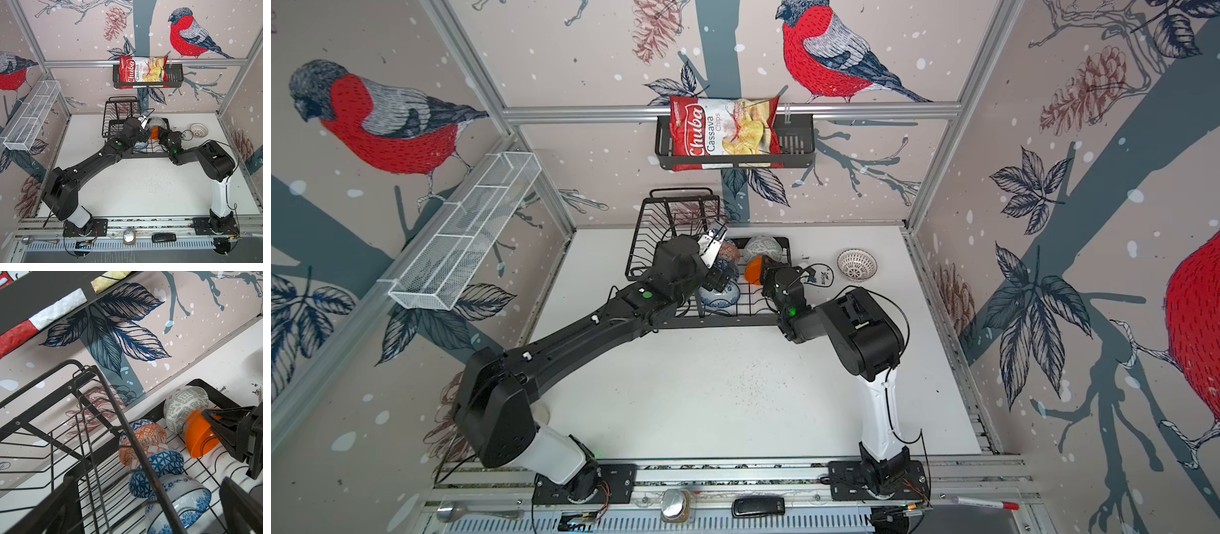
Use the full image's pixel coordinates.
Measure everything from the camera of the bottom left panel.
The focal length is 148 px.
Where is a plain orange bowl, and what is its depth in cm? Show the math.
Location: (196, 437)
Edge pixels: (189, 415), (207, 453)
Apparent size = √((207 - 189)² + (453 - 415)²) = 42 px
Actual size ≈ 8.2 cm
Depth = focal length × actual size / apparent size = 148 × 8.2 / 42 = 28.9 cm
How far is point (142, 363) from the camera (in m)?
0.50
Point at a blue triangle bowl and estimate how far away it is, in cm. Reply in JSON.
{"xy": [164, 464], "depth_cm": 26.0}
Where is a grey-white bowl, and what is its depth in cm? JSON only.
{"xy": [185, 405], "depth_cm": 32.8}
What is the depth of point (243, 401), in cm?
38.4
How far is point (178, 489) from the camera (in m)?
0.21
